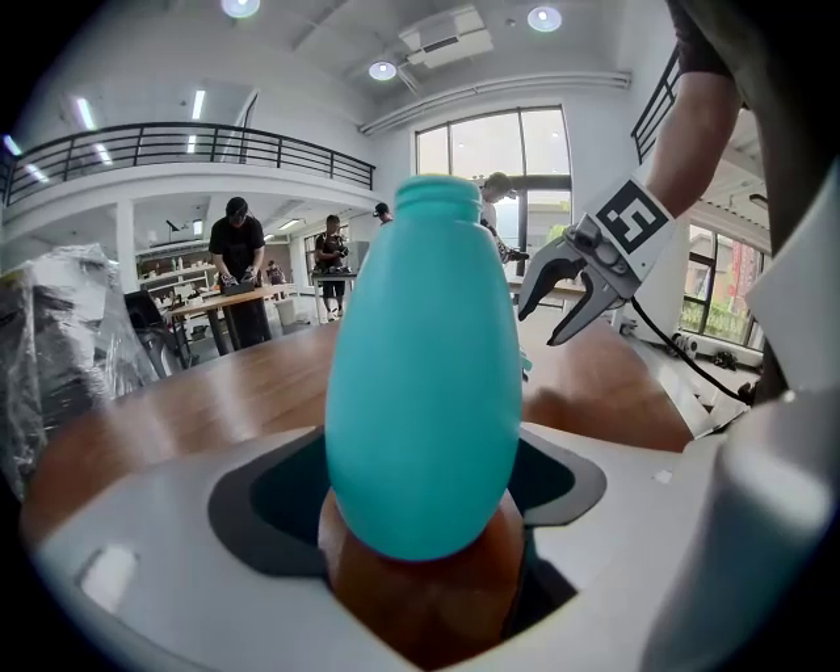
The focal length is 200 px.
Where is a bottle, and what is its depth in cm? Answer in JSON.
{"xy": [424, 393], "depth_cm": 6.4}
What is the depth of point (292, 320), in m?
3.020
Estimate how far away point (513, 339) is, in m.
0.077
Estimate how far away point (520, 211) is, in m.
3.454
